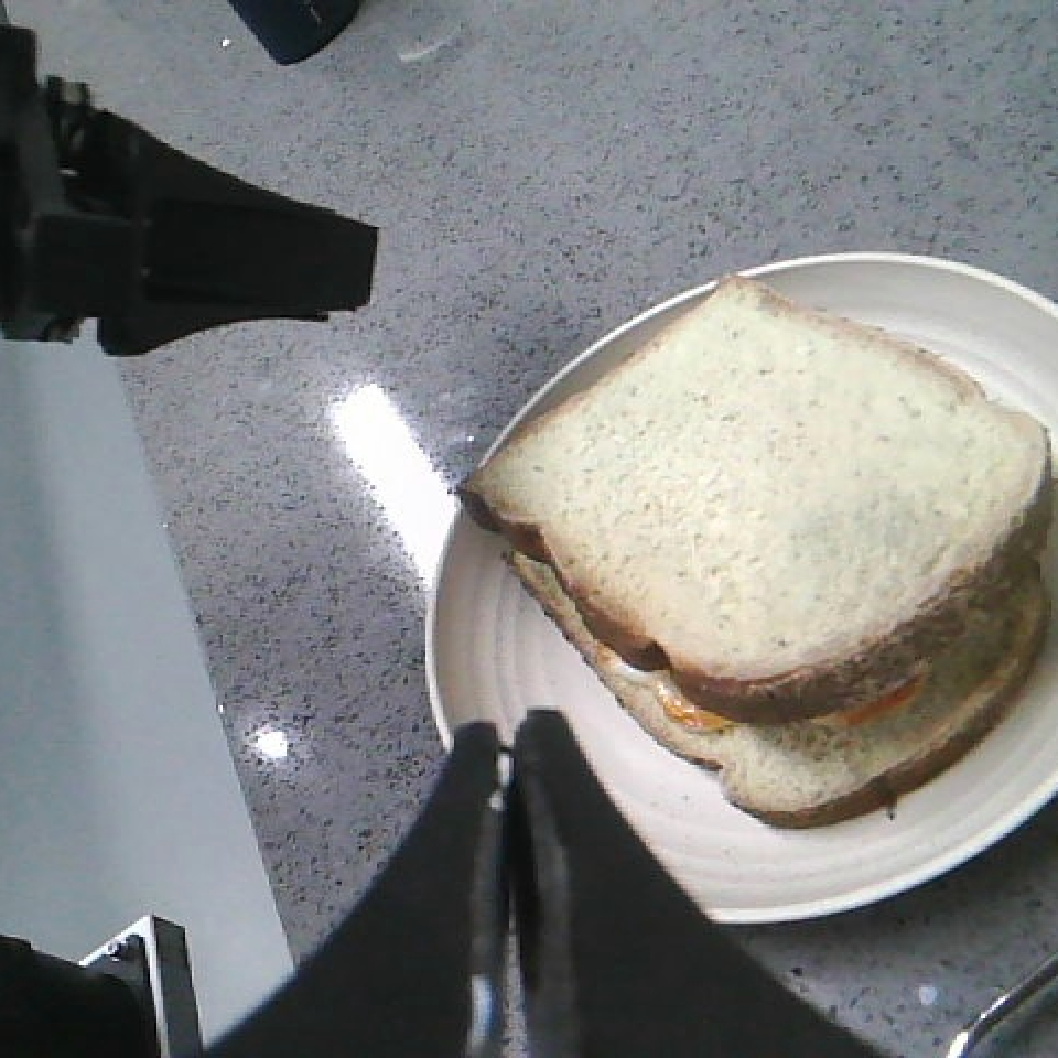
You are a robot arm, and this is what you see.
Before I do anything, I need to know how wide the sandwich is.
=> 119 millimeters.
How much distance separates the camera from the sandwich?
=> 257 millimeters.
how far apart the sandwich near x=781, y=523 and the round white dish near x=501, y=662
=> 108 millimeters.
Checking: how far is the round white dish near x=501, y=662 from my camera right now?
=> 330 millimeters.
